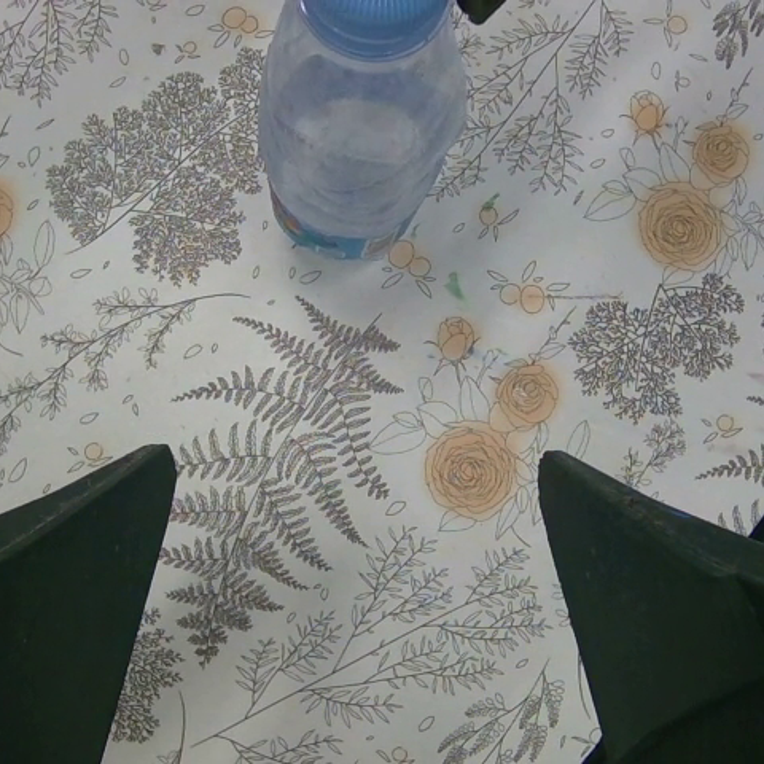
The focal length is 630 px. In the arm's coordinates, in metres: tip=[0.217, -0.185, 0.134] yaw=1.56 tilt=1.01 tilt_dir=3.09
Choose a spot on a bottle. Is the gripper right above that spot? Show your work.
Bottle: pixel (363, 75)
Going straight down, the gripper lands at: (339, 465)
Offset right in the image ≈ -0.001 m
Offset up in the image ≈ 0.080 m
Image right, in the arm's axes = (cos(yaw), sin(yaw)) = (cos(1.56), sin(1.56)) = (0.011, 1.000)
Image up, in the arm's axes = (-sin(yaw), cos(yaw)) = (-1.000, 0.011)
Move = offset right × image right + offset up × image up = -0.001 × (0.011, 1.000) + 0.080 × (-1.000, 0.011) = (-0.080, 0.000) m
Target = tip + move = (0.217, -0.185) + (-0.080, 0.000) = (0.137, -0.185) m
Length of the move = √((-0.080)² + 0.000²) = 0.080 m
Lined up (within 0.02 m)? 0.080 ≥ 0.02, so no
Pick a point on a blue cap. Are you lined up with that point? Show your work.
Blue cap: pixel (381, 31)
Going straight down, the gripper lands at: (339, 465)
Offset right in the image ≈ 0.002 m
Offset up in the image ≈ 0.081 m
Image right, in the arm's axes = (cos(yaw), sin(yaw)) = (cos(1.56), sin(1.56)) = (0.011, 1.000)
Image up, in the arm's axes = (-sin(yaw), cos(yaw)) = (-1.000, 0.011)
Move = offset right × image right + offset up × image up = 0.002 × (0.011, 1.000) + 0.081 × (-1.000, 0.011) = (-0.081, 0.003) m
Target = tip + move = (0.217, -0.185) + (-0.081, 0.003) = (0.136, -0.182) m
Length of the move = √((-0.081)² + 0.003²) = 0.081 m
Lined up (within 0.02 m)? 0.081 ≥ 0.02, so no
